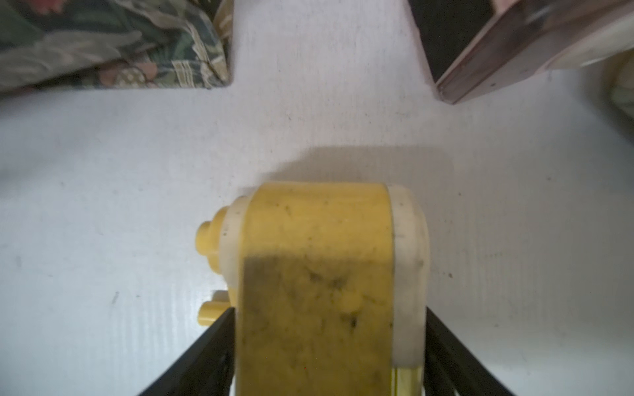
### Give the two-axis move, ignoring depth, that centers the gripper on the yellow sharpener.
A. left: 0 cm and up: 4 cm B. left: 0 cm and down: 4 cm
A

